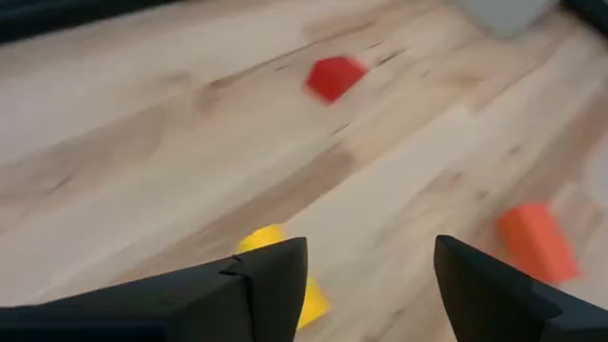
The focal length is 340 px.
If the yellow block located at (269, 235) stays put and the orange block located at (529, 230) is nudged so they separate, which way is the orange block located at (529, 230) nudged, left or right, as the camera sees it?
right

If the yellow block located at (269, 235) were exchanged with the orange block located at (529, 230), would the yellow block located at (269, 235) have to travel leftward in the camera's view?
no

